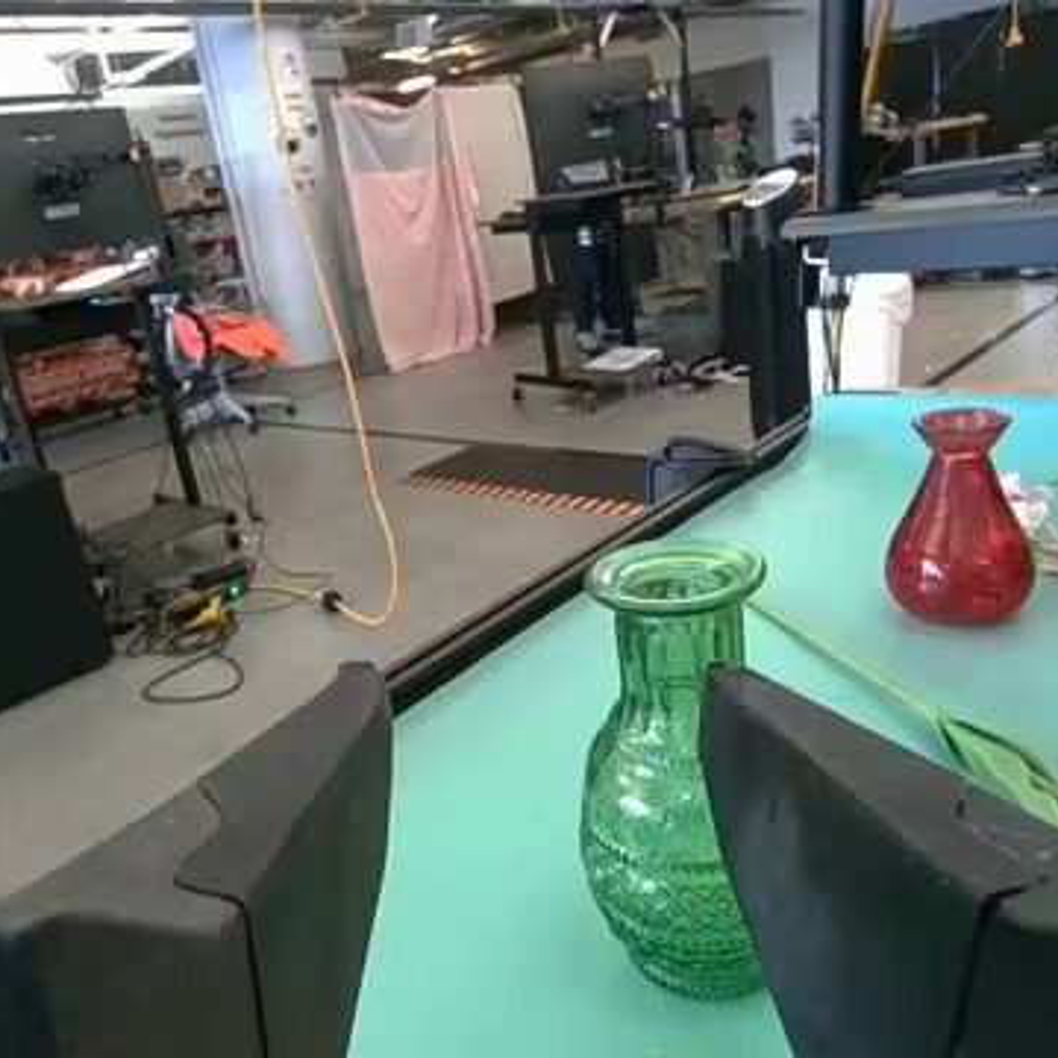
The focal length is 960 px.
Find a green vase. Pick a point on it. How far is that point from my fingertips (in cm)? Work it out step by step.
Where the fingertips would meet: pixel (552, 704), depth ≈ 11.0 cm
Green vase: pixel (674, 586), depth ≈ 26.5 cm
Ahead = object depth − fingertip depth = 26.5 − 11.0 = 15.5 cm
Right of the fingertips ≈ 4.8 cm
Down from the fingertips ≈ -0.6 cm
Distance = √(ahead² + right² + down²) = √(15.5² + 4.8² + (-0.6)²) = 16.2 cm
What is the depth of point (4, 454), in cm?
294.2
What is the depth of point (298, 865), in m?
0.07
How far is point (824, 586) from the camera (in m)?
0.54
